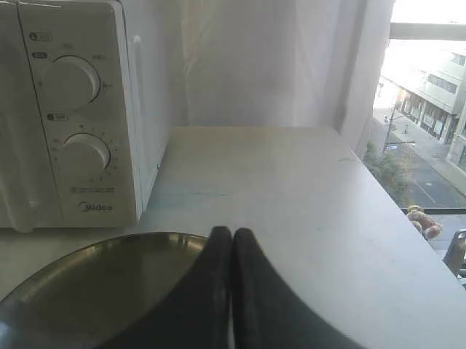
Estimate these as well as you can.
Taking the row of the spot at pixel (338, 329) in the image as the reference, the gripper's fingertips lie above it.
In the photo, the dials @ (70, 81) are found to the left of the gripper.
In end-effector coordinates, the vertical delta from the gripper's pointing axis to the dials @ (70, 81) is 24 millimeters up.
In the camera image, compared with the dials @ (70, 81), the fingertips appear lower.
